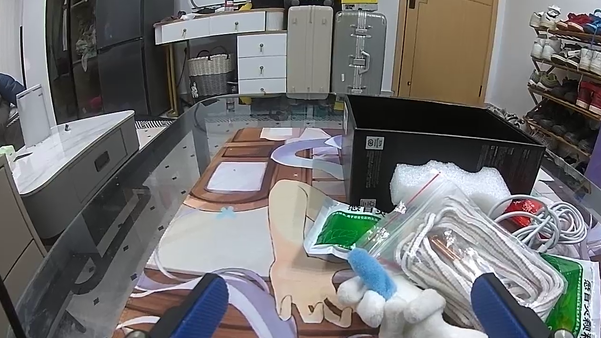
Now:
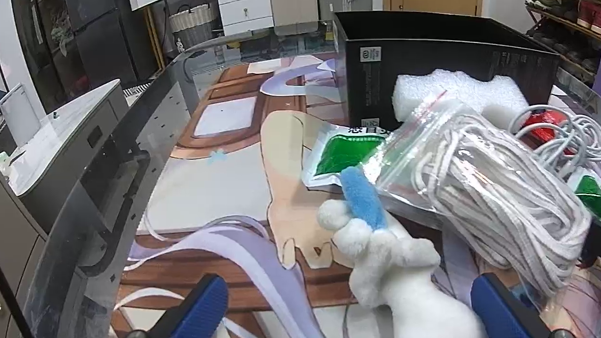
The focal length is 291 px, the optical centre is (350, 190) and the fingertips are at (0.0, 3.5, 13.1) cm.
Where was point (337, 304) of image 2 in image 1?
out of view
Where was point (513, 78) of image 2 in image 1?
[499, 169]
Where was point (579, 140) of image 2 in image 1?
[554, 226]
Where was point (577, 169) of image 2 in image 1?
[549, 251]
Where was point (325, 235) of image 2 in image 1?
[318, 296]
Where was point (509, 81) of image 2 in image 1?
[495, 172]
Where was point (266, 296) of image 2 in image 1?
out of view
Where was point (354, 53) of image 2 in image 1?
[361, 140]
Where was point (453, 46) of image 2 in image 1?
[447, 140]
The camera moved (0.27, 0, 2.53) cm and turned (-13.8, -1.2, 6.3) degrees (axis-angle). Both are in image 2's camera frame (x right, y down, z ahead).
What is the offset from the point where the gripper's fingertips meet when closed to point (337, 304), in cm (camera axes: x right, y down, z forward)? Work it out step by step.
In image 1: out of view, so can't triangulate
Estimated depth: about 12.1 cm
Right of the camera: about -0.5 cm
Down from the camera: about 5.0 cm
From the fingertips = (right, down, depth) - fingertips = (-0.5, 5.0, 12.1) - (0.0, 3.5, 13.1) = (-0.5, 1.5, -1.0) cm
Between the fingers? maybe
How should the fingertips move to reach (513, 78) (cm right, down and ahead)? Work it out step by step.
In image 1: (499, 169)
Lens distortion: too large to triangulate
Estimated depth: about 18.0 cm
Right of the camera: about 12.2 cm
Down from the camera: about -8.3 cm
From the fingertips = (right, down, depth) - fingertips = (12.2, -8.3, 18.0) - (0.0, 3.5, 13.1) = (12.2, -11.8, 4.9) cm
Between the fingers? no
